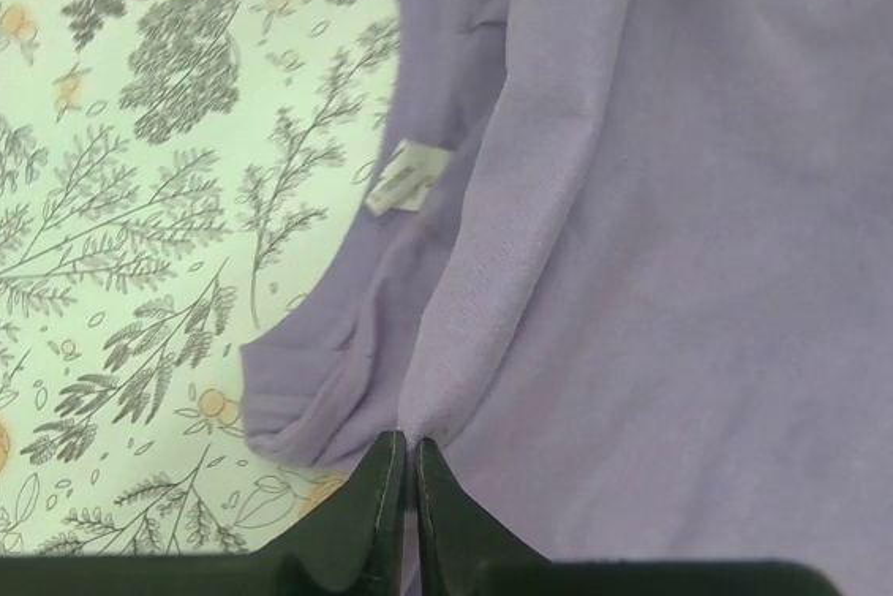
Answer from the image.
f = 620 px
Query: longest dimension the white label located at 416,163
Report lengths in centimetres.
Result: About 2.7 centimeters.
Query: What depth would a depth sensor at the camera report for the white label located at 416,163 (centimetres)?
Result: About 22.7 centimeters.
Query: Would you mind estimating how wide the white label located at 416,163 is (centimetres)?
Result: About 1.9 centimeters.
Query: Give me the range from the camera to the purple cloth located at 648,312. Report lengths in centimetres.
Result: About 19.7 centimeters.
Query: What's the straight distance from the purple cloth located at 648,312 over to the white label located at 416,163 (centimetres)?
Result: About 9.8 centimeters.
